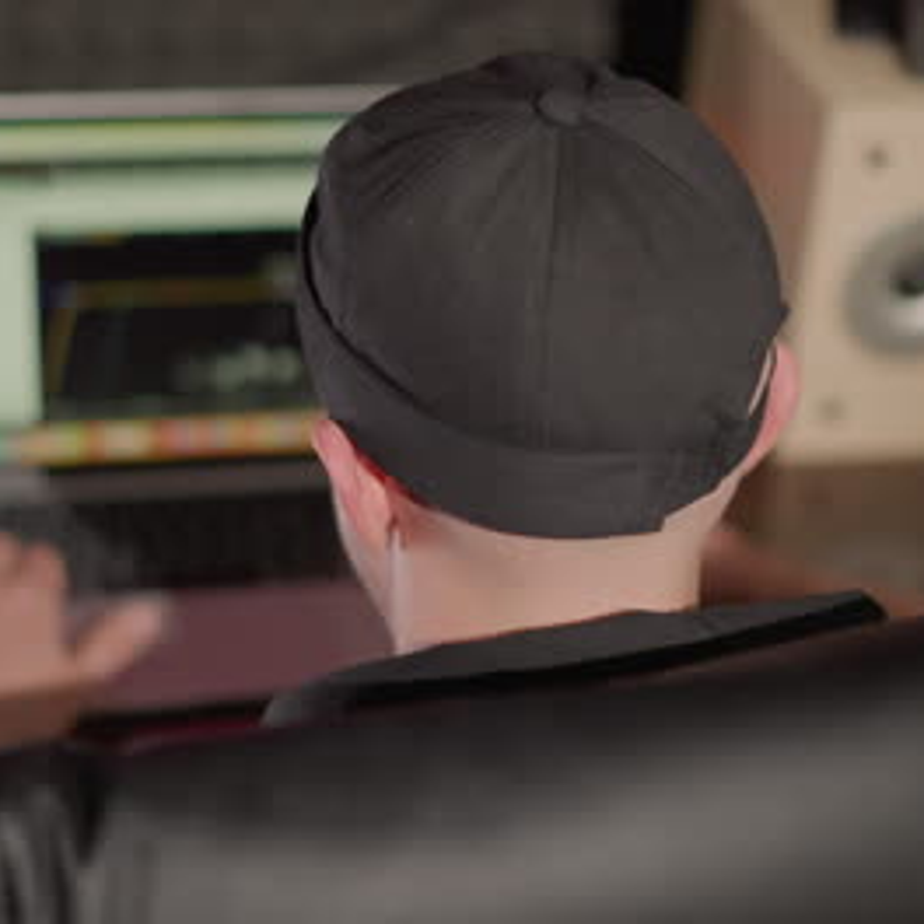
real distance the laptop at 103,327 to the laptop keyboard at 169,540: 0.4 ft
